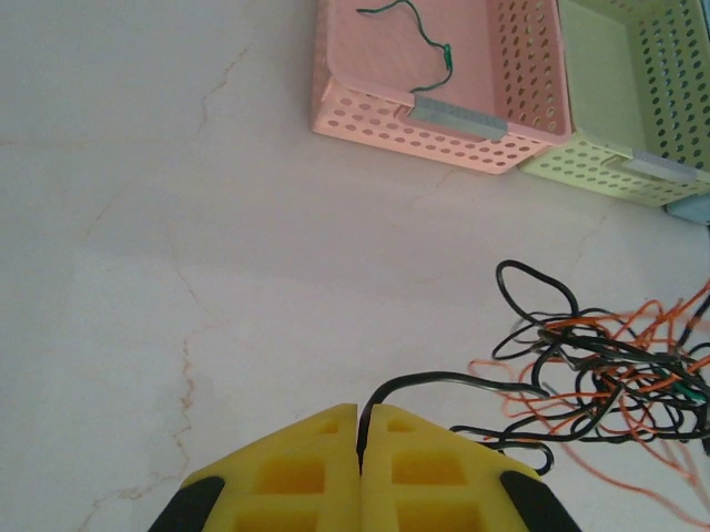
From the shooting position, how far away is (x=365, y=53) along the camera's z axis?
0.403m

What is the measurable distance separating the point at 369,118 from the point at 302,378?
0.199 meters

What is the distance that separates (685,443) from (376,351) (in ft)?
1.077

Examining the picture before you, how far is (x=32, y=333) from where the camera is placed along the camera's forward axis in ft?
0.854

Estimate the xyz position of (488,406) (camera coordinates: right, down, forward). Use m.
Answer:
(0.108, 0.114, 0.352)

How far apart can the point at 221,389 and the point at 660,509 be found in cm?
39.5

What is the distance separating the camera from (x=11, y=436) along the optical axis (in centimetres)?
24.4

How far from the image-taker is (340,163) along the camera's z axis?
1.201 feet

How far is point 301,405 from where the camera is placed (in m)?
0.302

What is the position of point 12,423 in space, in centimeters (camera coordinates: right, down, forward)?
(-19.5, 9.0, 24.6)

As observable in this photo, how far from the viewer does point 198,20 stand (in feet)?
1.170

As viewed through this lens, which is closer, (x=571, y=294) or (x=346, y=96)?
(x=346, y=96)

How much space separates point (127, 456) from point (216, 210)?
170mm

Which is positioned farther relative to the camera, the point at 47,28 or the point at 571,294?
the point at 571,294

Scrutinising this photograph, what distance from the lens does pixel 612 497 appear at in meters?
0.370

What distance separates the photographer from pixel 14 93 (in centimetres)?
29.3

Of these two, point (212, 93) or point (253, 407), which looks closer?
point (253, 407)

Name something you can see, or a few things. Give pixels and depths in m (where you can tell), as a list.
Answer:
- green basket (621, 166): 0.399 m
- pink basket (444, 133): 0.344 m
- black strand (444, 377)
